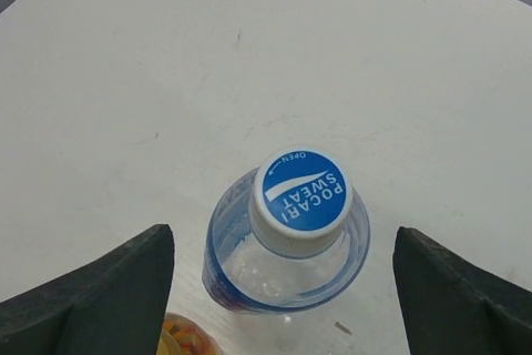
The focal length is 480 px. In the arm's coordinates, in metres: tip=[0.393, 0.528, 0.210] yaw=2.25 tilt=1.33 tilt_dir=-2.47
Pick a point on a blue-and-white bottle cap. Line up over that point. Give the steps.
Blue-and-white bottle cap: at (304, 193)
Where the gripper would land: (282, 234)
Gap right in the image ≈ 0.006 m
Gap up in the image ≈ 0.007 m
Image right, in the arm's axes = (cos(yaw), sin(yaw)) = (cos(2.25), sin(2.25)) = (-0.628, 0.778)
Image up, in the arm's axes = (-sin(yaw), cos(yaw)) = (-0.778, -0.628)
Move = gap right · image right + gap up · image up = 0.006 · (-0.628, 0.778) + 0.007 · (-0.778, -0.628) = (-0.009, 0.000) m
Target = tip + move = (0.393, 0.528) + (-0.009, 0.000) = (0.384, 0.528) m
Distance to move = √((-0.009)² + 0.000²) = 0.009 m
Lined up before moving (within 0.02 m)? 0.009 < 0.02, so yes
